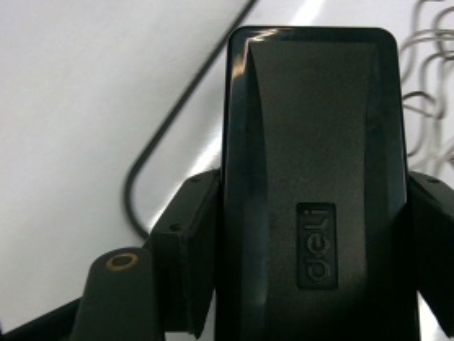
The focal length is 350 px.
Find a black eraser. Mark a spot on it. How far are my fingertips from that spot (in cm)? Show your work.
Where the fingertips would meet: at (311, 195), depth ≈ 11.2 cm
Black eraser: at (314, 206), depth ≈ 7.8 cm
Ahead = object depth - fingertip depth = 7.8 - 11.2 = -3.4 cm
Right of the fingertips ≈ -0.3 cm
Down from the fingertips ≈ 0.1 cm
Distance = √(ahead² + right² + down²) = √((-3.4)² + (-0.3)² + 0.1²) = 3.4 cm
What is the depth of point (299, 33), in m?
0.090
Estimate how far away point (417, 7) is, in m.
0.134
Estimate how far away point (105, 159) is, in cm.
12.9
